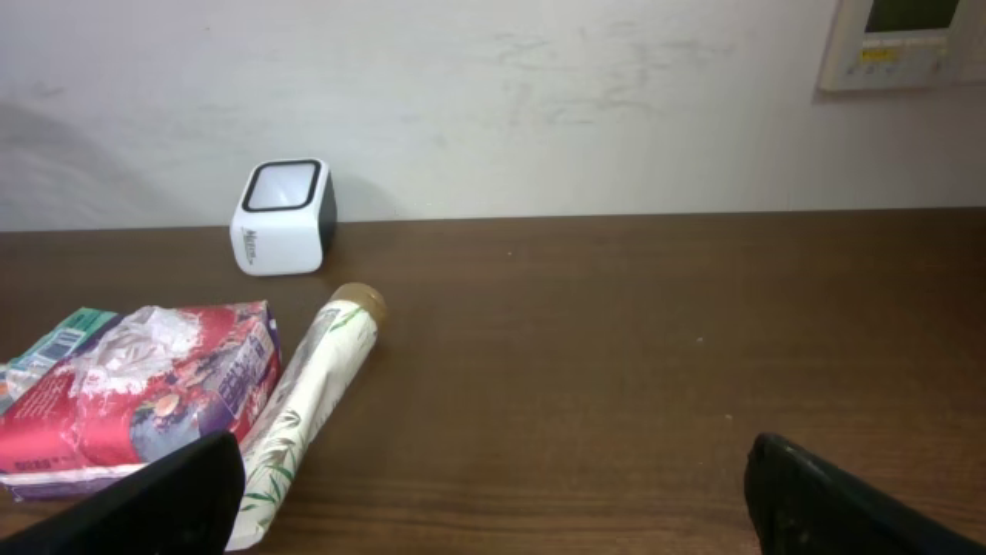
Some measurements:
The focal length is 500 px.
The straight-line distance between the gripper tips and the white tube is 22.6cm.
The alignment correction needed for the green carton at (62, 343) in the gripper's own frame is 29.7cm to the left and 11.4cm down.
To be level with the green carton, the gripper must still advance 21.9cm.
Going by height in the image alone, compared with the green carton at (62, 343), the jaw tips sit lower.
